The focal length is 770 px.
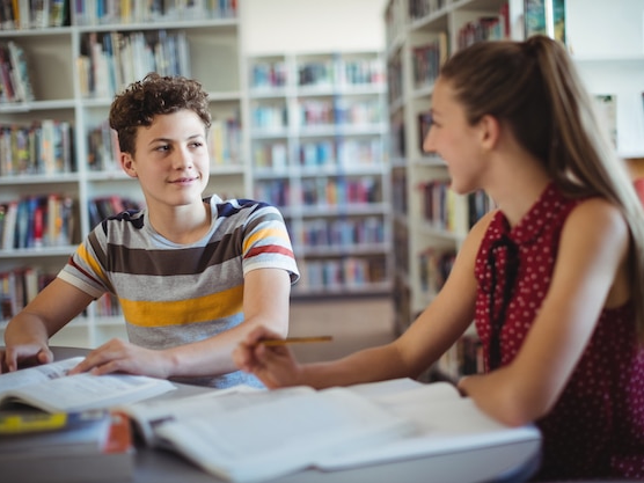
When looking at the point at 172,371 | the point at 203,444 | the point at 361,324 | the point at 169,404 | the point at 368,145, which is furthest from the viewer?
the point at 368,145

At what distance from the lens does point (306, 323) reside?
576 cm

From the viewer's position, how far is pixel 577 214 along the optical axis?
1.04 metres

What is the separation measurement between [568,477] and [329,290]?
19.7 ft

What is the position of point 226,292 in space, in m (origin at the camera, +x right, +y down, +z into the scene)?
(-0.20, 0.11, 1.66)

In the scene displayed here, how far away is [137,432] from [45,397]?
0.25 metres

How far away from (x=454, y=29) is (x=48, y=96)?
189cm

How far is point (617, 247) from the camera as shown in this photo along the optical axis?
1.02 m

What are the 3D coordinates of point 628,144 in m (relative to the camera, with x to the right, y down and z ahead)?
(1.02, -0.32, 2.55)

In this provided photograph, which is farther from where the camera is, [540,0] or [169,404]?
[540,0]

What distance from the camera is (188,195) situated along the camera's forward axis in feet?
5.47

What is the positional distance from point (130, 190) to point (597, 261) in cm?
305

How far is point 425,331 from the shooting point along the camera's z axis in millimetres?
1328

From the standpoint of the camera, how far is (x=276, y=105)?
7.13 m

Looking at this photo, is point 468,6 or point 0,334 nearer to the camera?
point 0,334

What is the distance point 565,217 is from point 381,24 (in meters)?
6.41

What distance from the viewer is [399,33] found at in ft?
14.8

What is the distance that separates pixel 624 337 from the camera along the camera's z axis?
3.70ft

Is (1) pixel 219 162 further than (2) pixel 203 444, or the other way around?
(1) pixel 219 162

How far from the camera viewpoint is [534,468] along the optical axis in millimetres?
839

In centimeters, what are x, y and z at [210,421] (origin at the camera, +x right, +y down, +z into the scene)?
(-13, 21, 92)

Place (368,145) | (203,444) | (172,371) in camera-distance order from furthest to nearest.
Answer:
(368,145)
(172,371)
(203,444)

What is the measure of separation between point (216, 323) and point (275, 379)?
53 centimetres
